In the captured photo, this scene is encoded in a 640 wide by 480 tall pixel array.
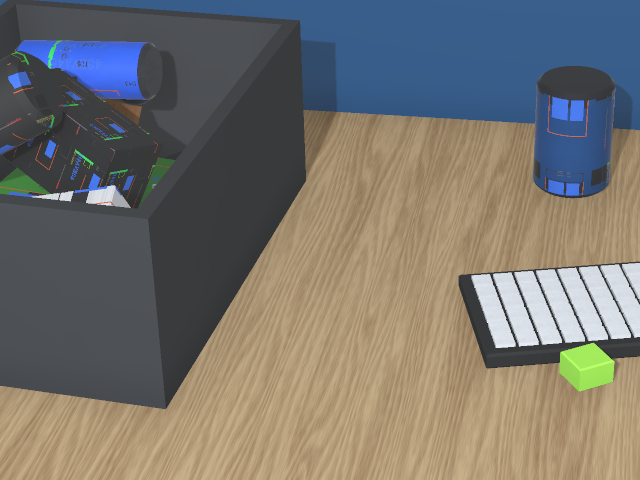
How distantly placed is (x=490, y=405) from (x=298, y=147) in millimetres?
403

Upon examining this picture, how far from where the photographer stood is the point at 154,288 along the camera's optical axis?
118.4 centimetres

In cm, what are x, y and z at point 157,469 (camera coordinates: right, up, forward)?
(-12.1, -17.0, 117.2)

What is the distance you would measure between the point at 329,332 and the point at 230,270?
105 millimetres

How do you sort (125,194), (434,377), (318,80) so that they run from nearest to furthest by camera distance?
(434,377) → (125,194) → (318,80)

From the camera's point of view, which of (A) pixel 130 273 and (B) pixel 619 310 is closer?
(A) pixel 130 273

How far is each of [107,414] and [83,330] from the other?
0.228ft

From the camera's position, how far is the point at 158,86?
58.07 inches

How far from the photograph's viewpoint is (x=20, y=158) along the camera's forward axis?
1.379m

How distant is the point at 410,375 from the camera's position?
4.165ft

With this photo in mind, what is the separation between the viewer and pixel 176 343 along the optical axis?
4.088ft

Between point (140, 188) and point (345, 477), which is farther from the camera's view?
point (140, 188)

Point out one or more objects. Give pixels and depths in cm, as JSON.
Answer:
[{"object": "block", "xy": [586, 367], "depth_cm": 123.4}]

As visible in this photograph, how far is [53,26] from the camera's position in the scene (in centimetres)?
155.0

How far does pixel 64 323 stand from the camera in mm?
1224

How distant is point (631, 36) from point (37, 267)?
702 millimetres

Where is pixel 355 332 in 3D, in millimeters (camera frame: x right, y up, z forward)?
(30, -78, 1327)

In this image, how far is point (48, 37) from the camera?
1.557 m
